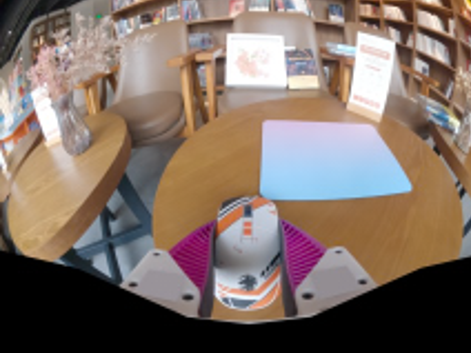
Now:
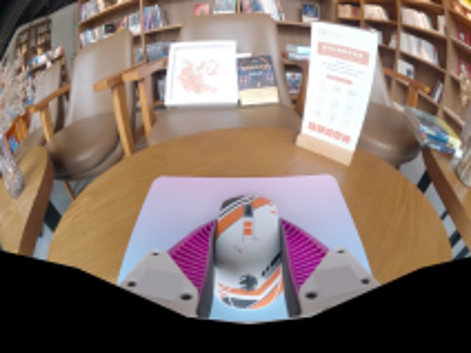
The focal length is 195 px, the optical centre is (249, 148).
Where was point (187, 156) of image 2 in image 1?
[278, 111]
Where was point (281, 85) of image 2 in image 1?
[320, 74]
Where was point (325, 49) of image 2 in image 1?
[365, 49]
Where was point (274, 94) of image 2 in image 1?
[315, 81]
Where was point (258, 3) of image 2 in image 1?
[291, 2]
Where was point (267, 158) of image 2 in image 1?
[331, 114]
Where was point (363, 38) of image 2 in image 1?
[387, 44]
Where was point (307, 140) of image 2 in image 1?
[353, 106]
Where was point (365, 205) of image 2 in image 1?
[392, 142]
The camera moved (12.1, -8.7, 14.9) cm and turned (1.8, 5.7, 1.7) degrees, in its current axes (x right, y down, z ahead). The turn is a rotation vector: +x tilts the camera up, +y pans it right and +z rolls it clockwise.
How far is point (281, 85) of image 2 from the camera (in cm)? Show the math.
Same point in image 1: (320, 74)
Lens distortion: too large to triangulate
Depth by eye ~ 76.0 cm
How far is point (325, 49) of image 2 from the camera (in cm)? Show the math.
Same point in image 1: (365, 49)
Lens distortion: too large to triangulate
Depth by eye ~ 24.0 cm
